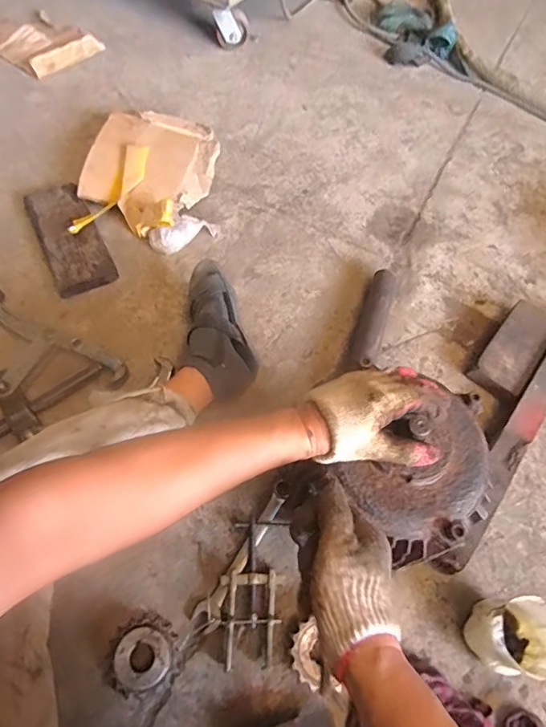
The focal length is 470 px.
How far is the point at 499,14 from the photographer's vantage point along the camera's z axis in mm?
1752

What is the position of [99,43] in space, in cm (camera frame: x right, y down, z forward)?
(-51.8, -95.4, 139.7)

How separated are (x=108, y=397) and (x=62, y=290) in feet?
1.236

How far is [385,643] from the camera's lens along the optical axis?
13.13 inches

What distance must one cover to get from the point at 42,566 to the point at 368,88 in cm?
152.0

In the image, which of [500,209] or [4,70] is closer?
[500,209]

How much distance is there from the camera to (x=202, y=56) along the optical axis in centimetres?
143.9

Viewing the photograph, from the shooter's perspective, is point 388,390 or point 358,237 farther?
point 358,237

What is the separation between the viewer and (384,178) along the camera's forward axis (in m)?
1.196

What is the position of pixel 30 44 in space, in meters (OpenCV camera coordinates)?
(-0.724, -0.954, 1.401)

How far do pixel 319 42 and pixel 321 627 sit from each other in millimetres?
1714

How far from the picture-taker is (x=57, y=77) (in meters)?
1.355

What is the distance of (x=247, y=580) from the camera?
0.695 metres

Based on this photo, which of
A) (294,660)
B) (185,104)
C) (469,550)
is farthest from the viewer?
(185,104)

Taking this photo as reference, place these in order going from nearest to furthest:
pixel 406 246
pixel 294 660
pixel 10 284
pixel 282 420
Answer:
pixel 282 420, pixel 294 660, pixel 10 284, pixel 406 246

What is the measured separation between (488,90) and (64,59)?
1270mm

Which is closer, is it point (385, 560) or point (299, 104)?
point (385, 560)

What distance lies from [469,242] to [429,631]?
32.76 inches

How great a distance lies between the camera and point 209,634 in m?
0.680

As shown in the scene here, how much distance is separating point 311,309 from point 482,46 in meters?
1.341

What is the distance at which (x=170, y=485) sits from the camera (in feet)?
1.246

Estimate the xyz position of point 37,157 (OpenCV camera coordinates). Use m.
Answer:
(-0.550, -0.481, 1.093)

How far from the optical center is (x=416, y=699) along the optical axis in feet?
1.005
